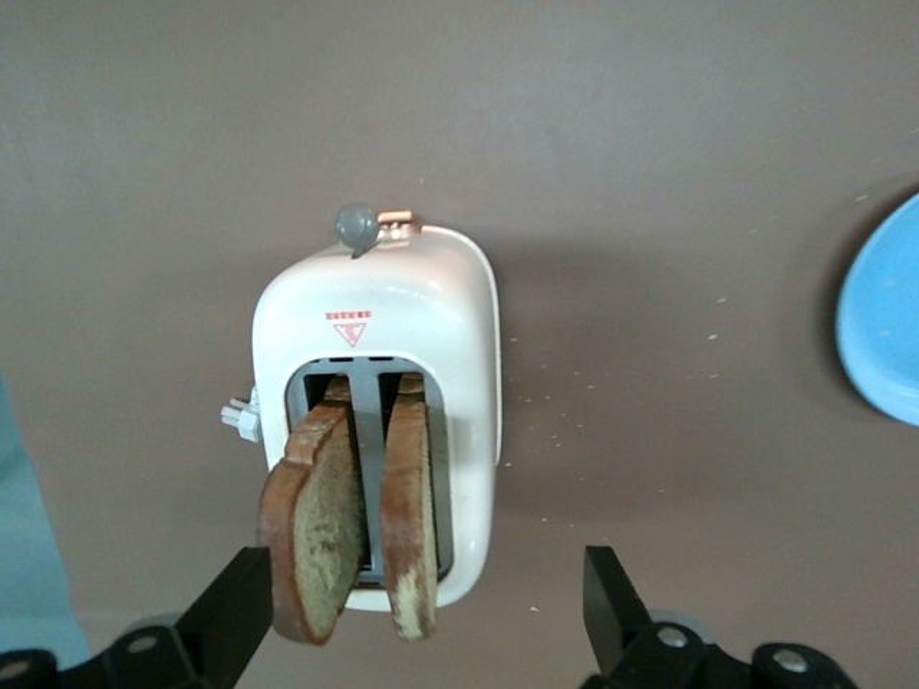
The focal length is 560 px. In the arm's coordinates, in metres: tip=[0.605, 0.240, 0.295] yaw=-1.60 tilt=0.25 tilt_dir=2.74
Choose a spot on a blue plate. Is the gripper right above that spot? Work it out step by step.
Blue plate: at (879, 300)
Going straight down, the gripper lands at: (469, 382)
Error right in the image ~ 0.296 m
Error up in the image ~ 0.010 m
Image right, in the arm's axes = (cos(yaw), sin(yaw)) = (cos(-1.60), sin(-1.60)) = (-0.029, -1.000)
Image up, in the arm's axes = (-sin(yaw), cos(yaw)) = (1.000, -0.029)
Move = error right * image right + error up * image up = 0.296 * (-0.029, -1.000) + 0.010 * (1.000, -0.029) = (0.001, -0.296) m
New position = tip + move = (0.605, 0.240) + (0.001, -0.296) = (0.606, -0.056) m
Distance to move = sqrt(0.001**2 + (-0.296)**2) = 0.296 m
Lined up (within 0.02 m)? 0.296 >= 0.02, so no
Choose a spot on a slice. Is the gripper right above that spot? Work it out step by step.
Slice: at (407, 503)
Going straight down, the gripper lands at: (469, 382)
Error right in the image ~ -0.022 m
Error up in the image ~ -0.030 m
Image right, in the arm's axes = (cos(yaw), sin(yaw)) = (cos(-1.60), sin(-1.60)) = (-0.029, -1.000)
Image up, in the arm's axes = (-sin(yaw), cos(yaw)) = (1.000, -0.029)
Move = error right * image right + error up * image up = -0.022 * (-0.029, -1.000) + (-0.030) * (1.000, -0.029) = (-0.029, 0.023) m
New position = tip + move = (0.605, 0.240) + (-0.029, 0.023) = (0.576, 0.263) m
Distance to move = sqrt((-0.029)**2 + 0.023**2) = 0.037 m
Lined up (within 0.02 m)? 0.037 >= 0.02, so no
